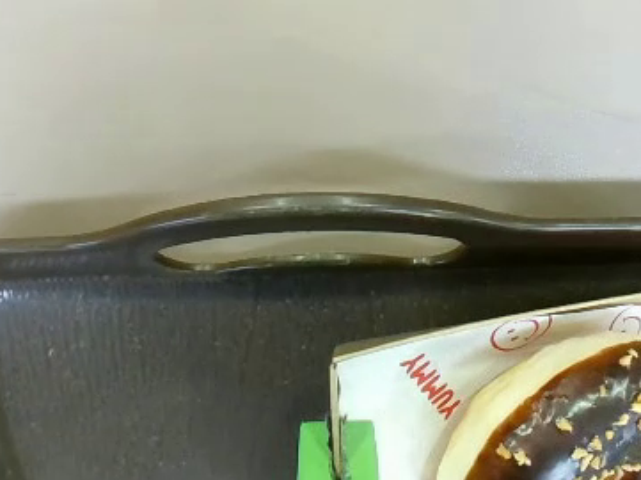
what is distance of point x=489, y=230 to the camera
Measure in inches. 6.1
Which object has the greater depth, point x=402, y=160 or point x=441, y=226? point x=402, y=160
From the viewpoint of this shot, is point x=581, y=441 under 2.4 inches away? No
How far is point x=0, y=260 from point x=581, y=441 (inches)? 6.6
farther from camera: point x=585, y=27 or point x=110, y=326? point x=110, y=326
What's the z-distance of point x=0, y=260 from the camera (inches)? 6.8
